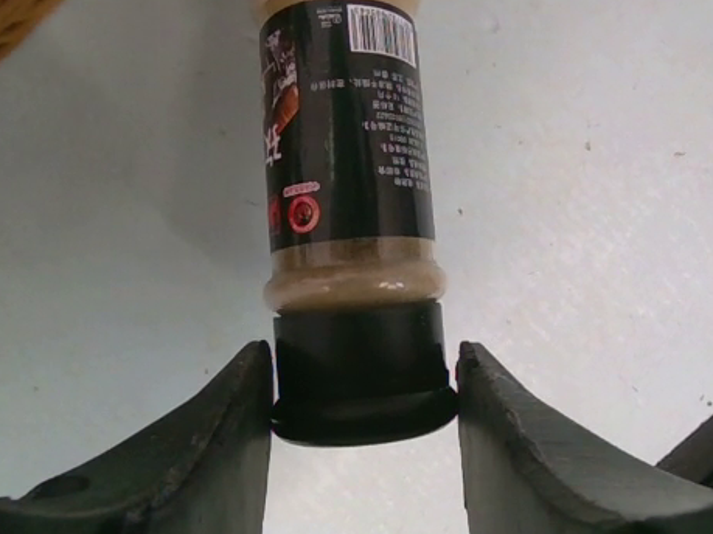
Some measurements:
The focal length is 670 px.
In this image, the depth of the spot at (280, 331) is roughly 0.14 metres.
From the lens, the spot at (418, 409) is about 0.13 metres away.
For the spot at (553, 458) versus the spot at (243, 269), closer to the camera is the spot at (553, 458).
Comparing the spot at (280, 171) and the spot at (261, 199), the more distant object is the spot at (261, 199).
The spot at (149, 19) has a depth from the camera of 0.19 metres.
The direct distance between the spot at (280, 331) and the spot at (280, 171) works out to 0.03 metres.
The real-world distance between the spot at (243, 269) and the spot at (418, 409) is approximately 0.08 metres.
